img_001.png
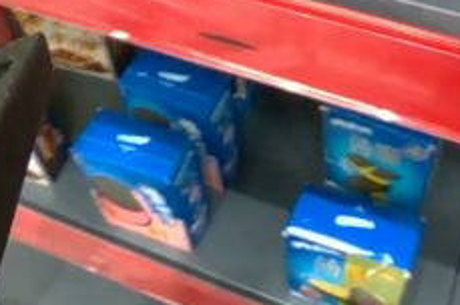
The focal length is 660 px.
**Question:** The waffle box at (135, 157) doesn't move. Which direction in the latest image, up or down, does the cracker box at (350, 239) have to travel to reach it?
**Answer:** up

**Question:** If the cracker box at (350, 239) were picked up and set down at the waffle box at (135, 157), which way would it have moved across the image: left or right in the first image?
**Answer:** left

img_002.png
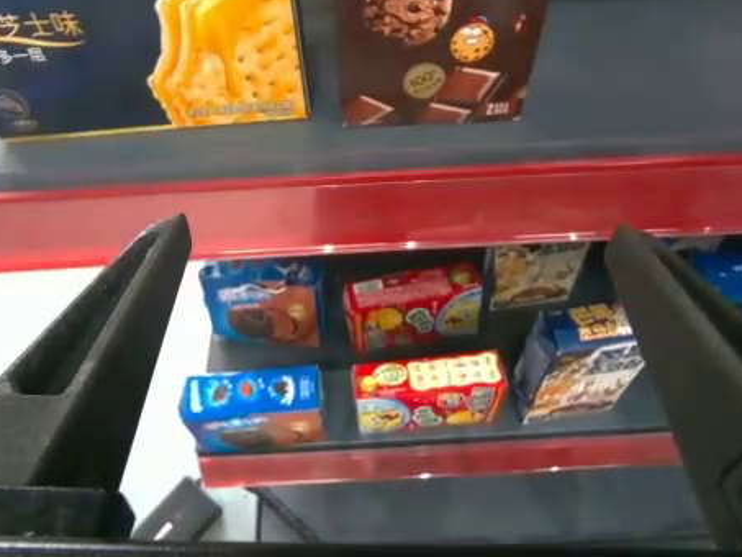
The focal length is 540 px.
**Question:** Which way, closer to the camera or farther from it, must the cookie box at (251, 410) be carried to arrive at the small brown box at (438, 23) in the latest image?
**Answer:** closer

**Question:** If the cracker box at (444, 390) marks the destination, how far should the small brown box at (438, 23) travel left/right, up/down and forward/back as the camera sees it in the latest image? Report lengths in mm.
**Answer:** right by 52 mm, down by 233 mm, forward by 300 mm

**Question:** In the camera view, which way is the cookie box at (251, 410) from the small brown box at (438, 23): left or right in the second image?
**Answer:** left

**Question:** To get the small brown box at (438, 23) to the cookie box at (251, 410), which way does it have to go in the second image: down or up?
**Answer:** down

